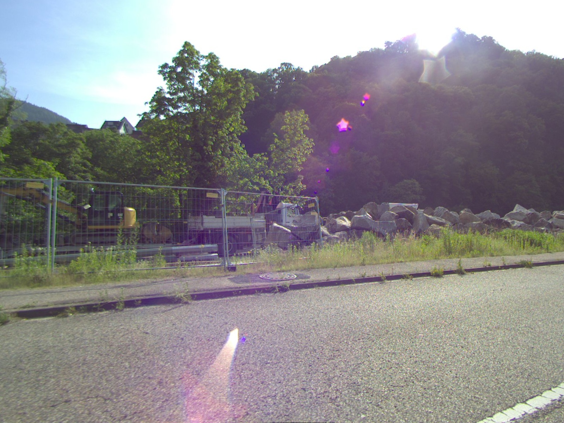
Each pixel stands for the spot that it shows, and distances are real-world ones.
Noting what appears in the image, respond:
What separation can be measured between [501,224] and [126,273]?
50.5 feet

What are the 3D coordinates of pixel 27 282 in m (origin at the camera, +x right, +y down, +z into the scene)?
(-4.48, 1.20, 6.38)

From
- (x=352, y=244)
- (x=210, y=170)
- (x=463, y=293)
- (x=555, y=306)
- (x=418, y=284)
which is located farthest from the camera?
(x=210, y=170)

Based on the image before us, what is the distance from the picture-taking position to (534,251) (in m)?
12.9

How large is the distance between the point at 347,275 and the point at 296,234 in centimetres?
644

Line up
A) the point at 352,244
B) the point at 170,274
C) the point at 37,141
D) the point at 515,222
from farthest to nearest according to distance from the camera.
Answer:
the point at 37,141 > the point at 515,222 > the point at 352,244 > the point at 170,274

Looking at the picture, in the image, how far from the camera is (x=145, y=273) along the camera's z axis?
24.1ft

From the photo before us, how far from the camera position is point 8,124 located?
20952 mm

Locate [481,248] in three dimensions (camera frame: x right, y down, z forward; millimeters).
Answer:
(7391, 1308, 12446)

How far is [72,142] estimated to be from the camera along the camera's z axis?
2120 inches

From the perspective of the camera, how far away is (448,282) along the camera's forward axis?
7308mm

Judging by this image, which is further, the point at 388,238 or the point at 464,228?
the point at 464,228

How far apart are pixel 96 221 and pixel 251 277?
1297cm

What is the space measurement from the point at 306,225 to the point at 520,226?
1112cm

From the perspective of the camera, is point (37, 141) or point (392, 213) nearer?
point (392, 213)

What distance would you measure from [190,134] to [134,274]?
72.2ft

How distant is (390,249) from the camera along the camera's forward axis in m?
11.6

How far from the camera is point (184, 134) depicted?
30.0m

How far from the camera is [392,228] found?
13.8 meters

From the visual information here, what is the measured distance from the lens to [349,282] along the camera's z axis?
7056 millimetres

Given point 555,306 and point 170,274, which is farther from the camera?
point 170,274

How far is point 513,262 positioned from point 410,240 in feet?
10.0

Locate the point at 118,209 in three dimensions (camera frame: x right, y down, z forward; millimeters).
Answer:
(-7988, -113, 17546)
